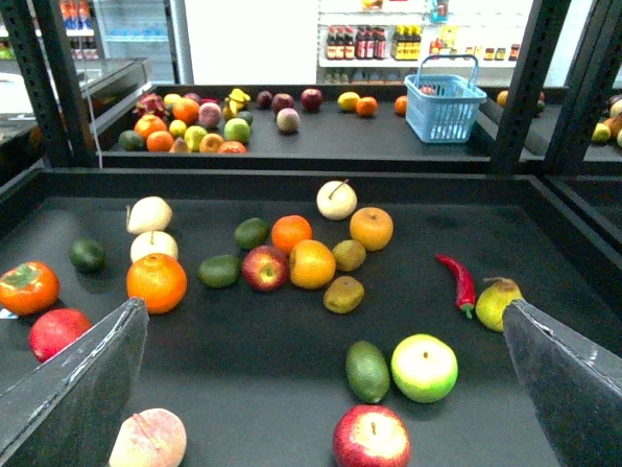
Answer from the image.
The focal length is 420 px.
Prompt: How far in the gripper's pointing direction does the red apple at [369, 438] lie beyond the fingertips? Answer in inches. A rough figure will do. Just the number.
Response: 8

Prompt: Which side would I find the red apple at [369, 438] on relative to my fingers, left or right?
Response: right

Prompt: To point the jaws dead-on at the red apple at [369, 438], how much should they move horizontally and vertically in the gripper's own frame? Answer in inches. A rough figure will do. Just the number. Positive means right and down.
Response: (3, 15)

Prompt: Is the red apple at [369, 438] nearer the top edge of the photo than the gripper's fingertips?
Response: no

